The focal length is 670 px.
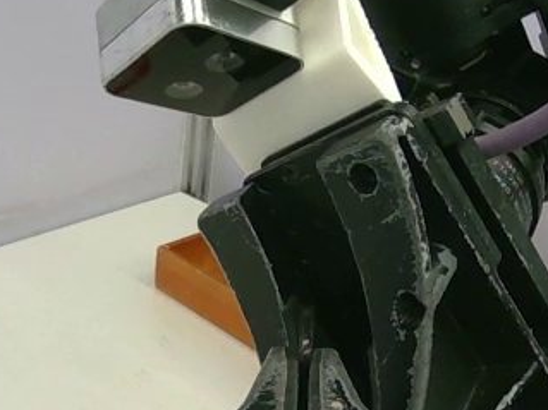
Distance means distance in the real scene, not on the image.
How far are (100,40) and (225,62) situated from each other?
0.035 meters

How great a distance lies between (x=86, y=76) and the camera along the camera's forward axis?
31.51 inches

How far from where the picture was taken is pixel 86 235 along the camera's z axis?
31.29 inches

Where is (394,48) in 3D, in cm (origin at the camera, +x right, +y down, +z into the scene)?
(4.0, -5.2, 22.8)

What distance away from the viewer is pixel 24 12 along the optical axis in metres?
0.717

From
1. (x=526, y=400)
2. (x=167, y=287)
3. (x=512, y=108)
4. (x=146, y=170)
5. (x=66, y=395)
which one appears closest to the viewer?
(x=526, y=400)

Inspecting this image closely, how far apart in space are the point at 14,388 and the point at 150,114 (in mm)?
449

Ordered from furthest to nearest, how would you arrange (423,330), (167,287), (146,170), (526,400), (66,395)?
1. (146,170)
2. (167,287)
3. (66,395)
4. (526,400)
5. (423,330)

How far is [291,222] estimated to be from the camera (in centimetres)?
18.9

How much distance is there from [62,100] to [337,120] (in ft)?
2.176

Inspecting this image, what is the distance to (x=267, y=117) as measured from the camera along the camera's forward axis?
191 millimetres

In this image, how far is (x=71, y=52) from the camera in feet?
2.545

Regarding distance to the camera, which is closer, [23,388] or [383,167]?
[383,167]

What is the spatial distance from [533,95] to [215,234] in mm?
124

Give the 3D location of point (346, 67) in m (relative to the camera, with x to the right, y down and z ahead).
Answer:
(0.018, -0.034, 0.173)

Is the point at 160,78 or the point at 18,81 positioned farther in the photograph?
the point at 18,81

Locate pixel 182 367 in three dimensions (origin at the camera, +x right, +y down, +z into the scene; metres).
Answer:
(-0.081, 0.145, 0.590)

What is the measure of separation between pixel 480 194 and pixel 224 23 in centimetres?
7.5

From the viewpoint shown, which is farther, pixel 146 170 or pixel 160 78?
pixel 146 170

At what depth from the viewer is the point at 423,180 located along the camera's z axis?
0.520 ft

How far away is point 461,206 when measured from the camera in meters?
0.164

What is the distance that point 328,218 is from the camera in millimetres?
182

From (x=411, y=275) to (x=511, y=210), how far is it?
0.041 metres
